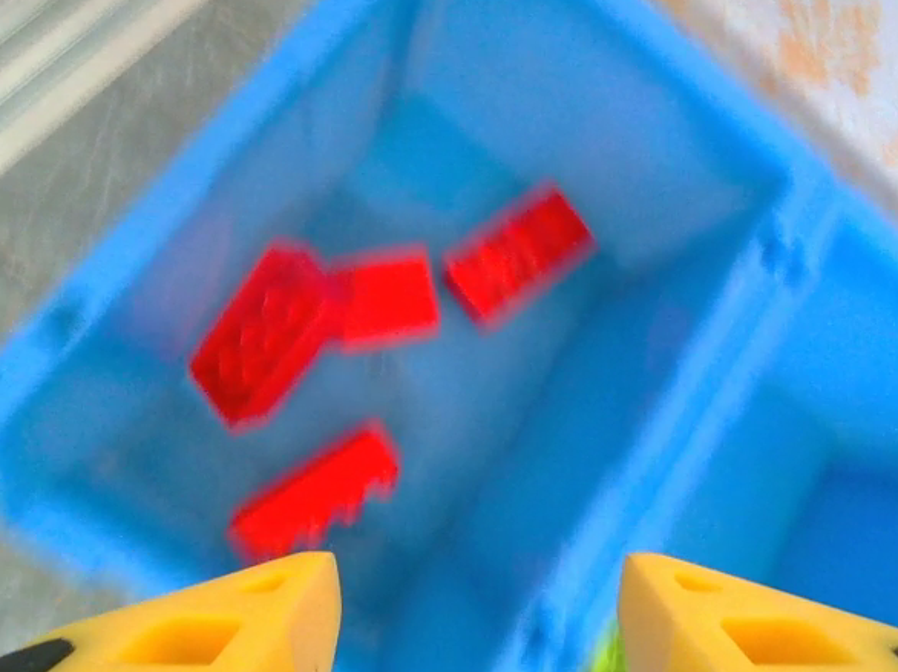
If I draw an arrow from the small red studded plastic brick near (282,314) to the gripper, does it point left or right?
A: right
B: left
A: right
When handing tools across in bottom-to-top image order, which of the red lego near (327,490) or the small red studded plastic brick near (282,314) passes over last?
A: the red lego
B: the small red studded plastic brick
B: the small red studded plastic brick
